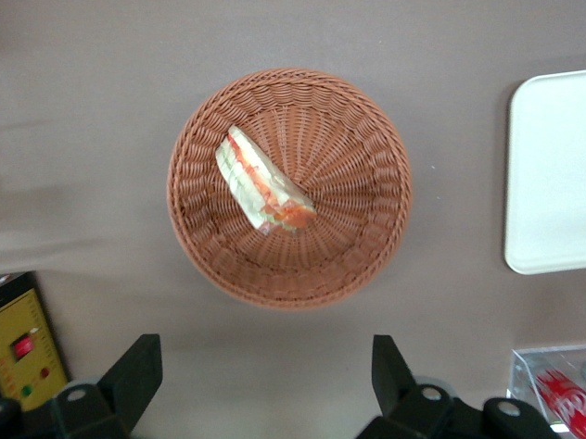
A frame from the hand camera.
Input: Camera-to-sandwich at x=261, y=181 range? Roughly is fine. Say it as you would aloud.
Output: Thirty-nine centimetres
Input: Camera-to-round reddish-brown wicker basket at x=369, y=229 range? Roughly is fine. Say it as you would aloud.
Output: Forty-seven centimetres
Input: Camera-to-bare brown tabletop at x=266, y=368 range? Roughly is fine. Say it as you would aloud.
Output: Fifty-six centimetres
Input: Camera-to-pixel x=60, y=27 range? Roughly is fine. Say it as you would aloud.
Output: Forty-four centimetres
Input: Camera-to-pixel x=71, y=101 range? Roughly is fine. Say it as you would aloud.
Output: Forty-six centimetres
